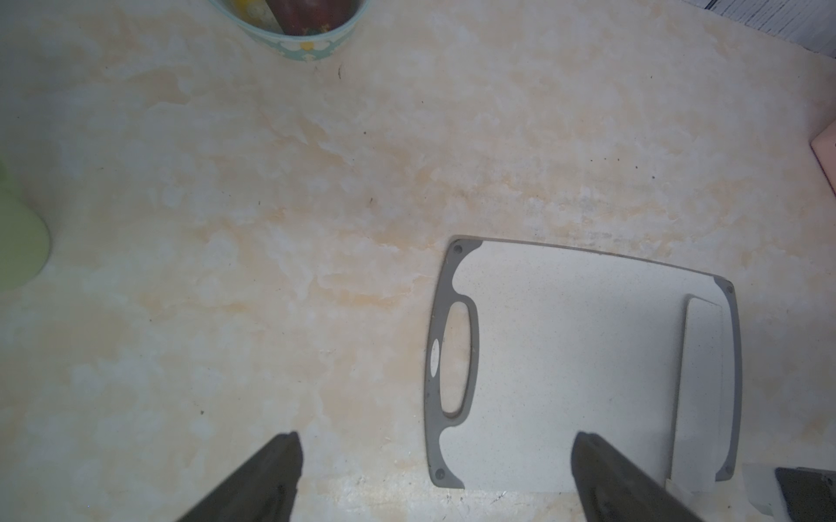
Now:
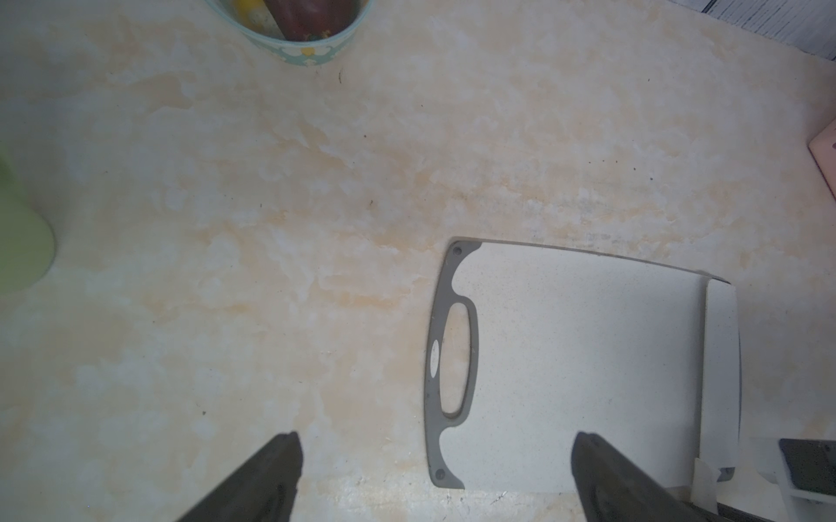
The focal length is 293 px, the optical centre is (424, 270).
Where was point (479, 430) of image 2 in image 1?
[479, 430]
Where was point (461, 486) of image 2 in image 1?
[461, 485]
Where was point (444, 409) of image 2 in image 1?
[444, 408]
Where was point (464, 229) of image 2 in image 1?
[465, 228]
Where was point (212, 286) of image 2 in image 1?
[210, 285]
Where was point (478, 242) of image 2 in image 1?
[479, 240]
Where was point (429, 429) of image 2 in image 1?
[429, 428]
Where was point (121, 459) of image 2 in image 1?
[118, 459]
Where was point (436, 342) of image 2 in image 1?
[437, 341]
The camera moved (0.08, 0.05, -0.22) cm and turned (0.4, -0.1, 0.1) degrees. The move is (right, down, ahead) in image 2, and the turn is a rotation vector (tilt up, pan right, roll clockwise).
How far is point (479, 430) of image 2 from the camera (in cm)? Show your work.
Same point in image 1: (479, 430)
Lens distortion: small, but non-square pixels can throw off triangulation
Estimated depth ≈ 25.1 cm
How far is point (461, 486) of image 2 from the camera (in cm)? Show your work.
Same point in image 1: (461, 485)
Lens distortion: small, but non-square pixels can throw off triangulation
Estimated depth ≈ 24.4 cm
